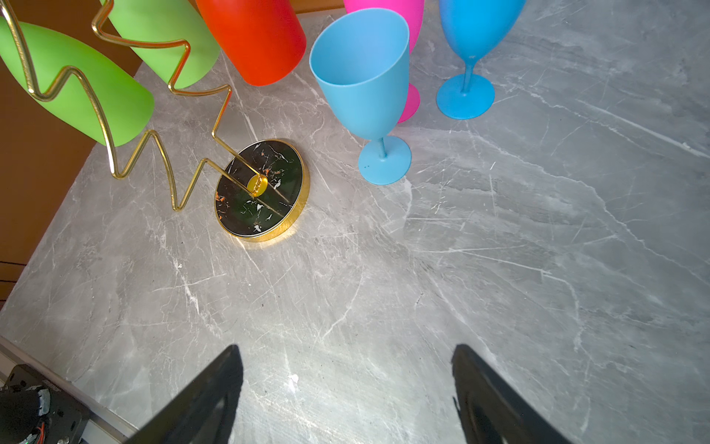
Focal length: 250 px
Estimate the camera's range to the surface at (127, 96). In centimeters, please. Roughly is fine. Write numbers in words.
Answer: Twenty-seven centimetres
What is the direct line distance between the surface at (313, 358) and the surface at (324, 117)? In centimeters, please. Roughly is fine. Write numbers in words.
Answer: Thirty-three centimetres
Would the surface at (368, 328) be farther from the viewpoint than the surface at (401, 152)?
Answer: No
Which one's nearer, the surface at (313, 358) or the surface at (324, 117)?
Answer: The surface at (313, 358)
Estimate the camera's range to the surface at (143, 54). In centimeters, please. Roughly is fine. Write numbers in words.
Answer: Twenty-six centimetres
depth from camera for the surface at (192, 61)
In centimeters, please. Roughly is fine. Write numbers in words.
Answer: Twenty-eight centimetres
